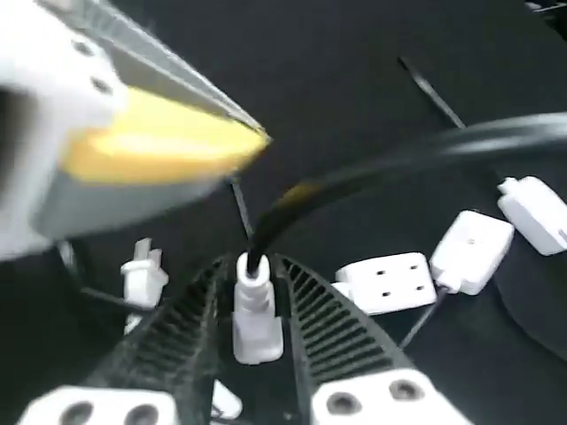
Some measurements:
Which has the lower depth value, pixel column 36, row 397 or the white two-prong plug at column 257, row 324? The white two-prong plug at column 257, row 324.
Pixel column 70, row 341 nearer to the lens than pixel column 370, row 181? No
What's the camera's distance to pixel column 376, row 256? No need to be exact. Maybe 25 centimetres.
